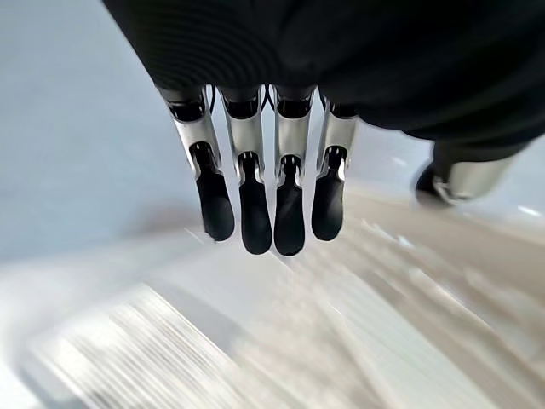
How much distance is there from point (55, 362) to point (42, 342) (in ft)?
0.06

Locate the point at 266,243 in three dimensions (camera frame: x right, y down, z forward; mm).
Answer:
(-4, 9, 106)

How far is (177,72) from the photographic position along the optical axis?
0.244 feet

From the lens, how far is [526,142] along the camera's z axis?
0.09 metres

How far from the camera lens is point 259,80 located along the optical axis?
0.248 feet

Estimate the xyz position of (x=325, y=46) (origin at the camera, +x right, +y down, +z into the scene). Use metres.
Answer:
(0.011, -0.042, 0.064)

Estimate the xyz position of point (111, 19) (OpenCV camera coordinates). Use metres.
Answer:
(-0.384, -0.465, 0.612)

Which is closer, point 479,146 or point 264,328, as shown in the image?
point 479,146

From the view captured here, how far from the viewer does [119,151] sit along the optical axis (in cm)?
56.4

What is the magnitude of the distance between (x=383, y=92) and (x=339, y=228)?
0.153ft

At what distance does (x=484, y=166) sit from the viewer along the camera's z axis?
12.1 cm

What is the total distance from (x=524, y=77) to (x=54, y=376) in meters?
0.22

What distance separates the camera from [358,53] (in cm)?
6.4

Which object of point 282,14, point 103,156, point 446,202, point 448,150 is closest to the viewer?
point 282,14

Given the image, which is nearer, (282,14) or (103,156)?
(282,14)

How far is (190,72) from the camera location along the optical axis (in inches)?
2.92

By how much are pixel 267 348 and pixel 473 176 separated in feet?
0.61

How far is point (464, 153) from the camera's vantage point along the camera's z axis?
0.382ft

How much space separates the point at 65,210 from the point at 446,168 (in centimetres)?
63.0

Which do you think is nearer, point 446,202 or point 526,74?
point 526,74

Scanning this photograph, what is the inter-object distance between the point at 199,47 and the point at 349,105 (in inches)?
1.88

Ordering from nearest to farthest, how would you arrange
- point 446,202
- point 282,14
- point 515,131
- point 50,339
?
point 282,14
point 515,131
point 50,339
point 446,202

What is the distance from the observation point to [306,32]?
61 mm
